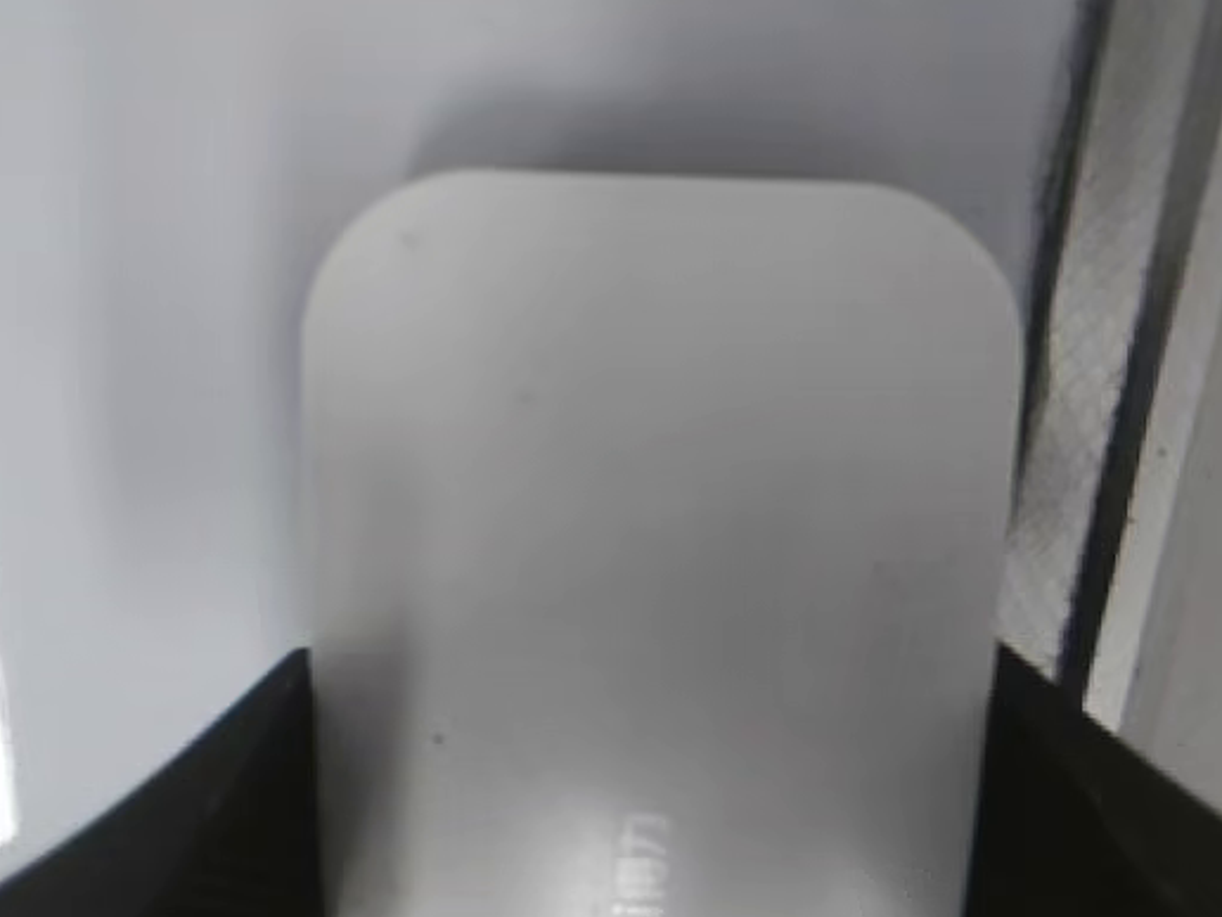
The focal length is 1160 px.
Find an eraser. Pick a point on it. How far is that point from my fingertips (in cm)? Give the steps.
Where the fingertips would meet: pixel (640, 717), depth ≈ 12.1 cm
Eraser: pixel (647, 472), depth ≈ 9.8 cm
Forward = object depth - fingertip depth = 9.8 - 12.1 = -2.3 cm
Right of the fingertips ≈ 0.1 cm
Down from the fingertips ≈ -2.6 cm
Straight-line distance = √(forward² + right² + down²) = √((-2.3)² + 0.1² + (-2.6)²) = 3.5 cm
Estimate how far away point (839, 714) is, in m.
0.102
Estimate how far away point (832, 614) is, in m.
0.100
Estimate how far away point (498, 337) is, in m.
0.096
